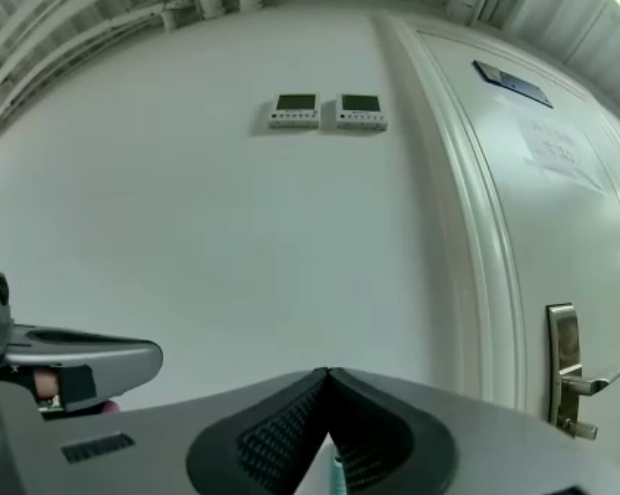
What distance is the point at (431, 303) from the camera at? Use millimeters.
It's roughly 243 millimeters from the lens.
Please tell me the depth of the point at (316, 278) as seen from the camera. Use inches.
Roughly 10.3 inches from the viewpoint.
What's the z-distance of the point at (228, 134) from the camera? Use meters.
Depth: 0.356 meters.
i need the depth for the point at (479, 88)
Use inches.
That's 16.3 inches.
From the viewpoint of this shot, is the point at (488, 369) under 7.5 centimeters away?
No.
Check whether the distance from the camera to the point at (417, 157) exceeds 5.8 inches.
Yes.
